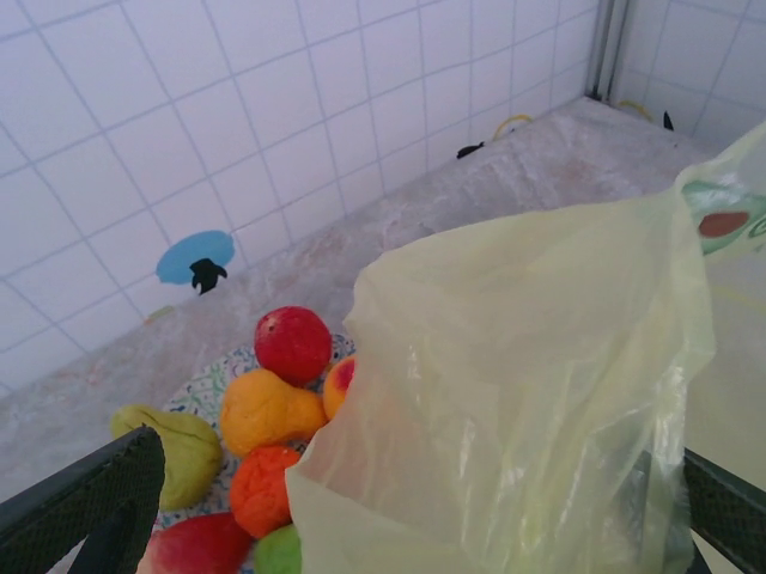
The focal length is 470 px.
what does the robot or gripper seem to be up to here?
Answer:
handling a plastic bag near fruit
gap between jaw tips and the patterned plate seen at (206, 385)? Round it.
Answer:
Something like 38 centimetres.
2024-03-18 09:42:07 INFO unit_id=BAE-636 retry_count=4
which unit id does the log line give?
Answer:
the unit id in the log line is BAE-636.
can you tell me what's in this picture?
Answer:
a pale yellow plastic bag is held between two dark gripper fingers over a grey marbled surface, with colourful fruit on a patterned plate beside it and a white tiled wall behind.
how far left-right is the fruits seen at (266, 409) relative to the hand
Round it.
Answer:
For the fruits seen at (266, 409): 9 centimetres to the left.
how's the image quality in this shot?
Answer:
it's a bit soft and grainy with fairly dim, cool lighting, but the main things are easy to make out.
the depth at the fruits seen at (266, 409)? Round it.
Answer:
About 34 centimetres.
